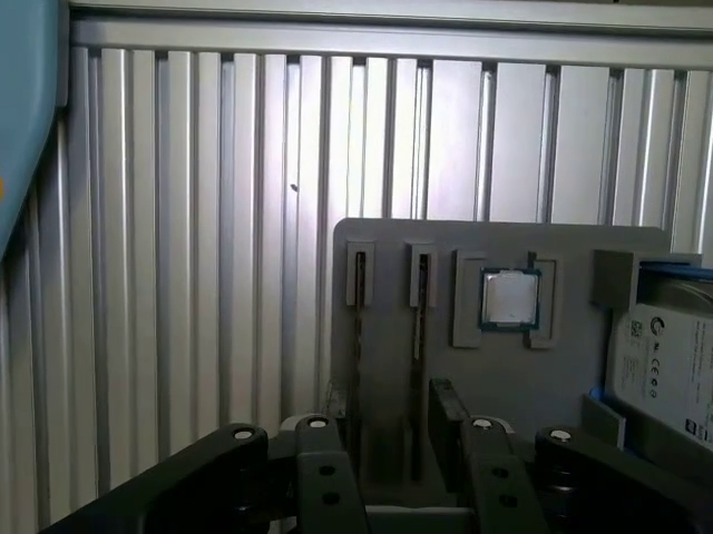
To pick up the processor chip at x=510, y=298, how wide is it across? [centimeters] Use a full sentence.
From the image, the width of the processor chip at x=510, y=298 is estimated at 3.4 centimeters.

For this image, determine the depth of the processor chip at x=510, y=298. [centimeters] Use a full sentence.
The processor chip at x=510, y=298 lies at roughly 25.9 centimeters from the camera.

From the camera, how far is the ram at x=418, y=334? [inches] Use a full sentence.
The ram at x=418, y=334 lies at roughly 10.4 inches from the camera.

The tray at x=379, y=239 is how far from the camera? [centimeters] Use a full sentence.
Seen from the camera, the tray at x=379, y=239 lies at a depth of 26.6 centimeters.

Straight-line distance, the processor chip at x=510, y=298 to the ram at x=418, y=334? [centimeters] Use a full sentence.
The 3D distance between the processor chip at x=510, y=298 and the ram at x=418, y=334 comes to 5.8 centimeters.

